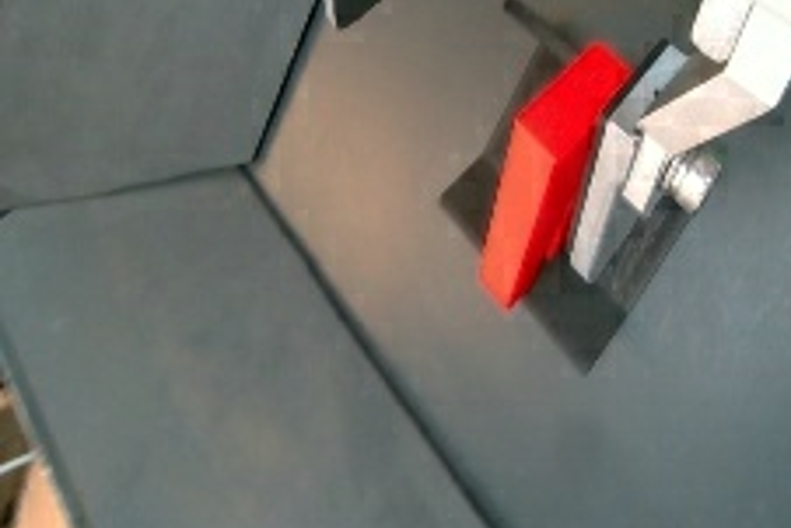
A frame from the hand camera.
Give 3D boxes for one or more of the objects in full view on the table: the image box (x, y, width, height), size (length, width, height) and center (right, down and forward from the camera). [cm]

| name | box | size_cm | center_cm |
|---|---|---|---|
| red block | [480, 45, 154, 263] | [11.2, 2.7, 11.8] | [8.5, -3.8, 27.9] |

